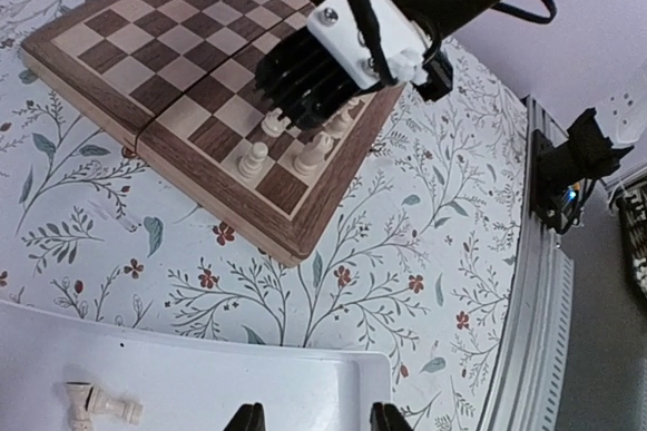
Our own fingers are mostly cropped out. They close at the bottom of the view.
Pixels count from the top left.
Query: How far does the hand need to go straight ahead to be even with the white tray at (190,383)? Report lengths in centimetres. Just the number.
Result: 9
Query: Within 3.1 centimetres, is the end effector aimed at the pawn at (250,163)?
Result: no
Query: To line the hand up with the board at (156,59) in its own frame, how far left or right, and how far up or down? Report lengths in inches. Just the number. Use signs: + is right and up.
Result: [-5, 4]
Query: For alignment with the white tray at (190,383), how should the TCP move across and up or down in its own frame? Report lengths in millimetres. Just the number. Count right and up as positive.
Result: [-78, -90]
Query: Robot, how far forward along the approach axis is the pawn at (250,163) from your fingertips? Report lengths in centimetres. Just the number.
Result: 18
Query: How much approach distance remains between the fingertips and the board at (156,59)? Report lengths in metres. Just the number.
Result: 0.23
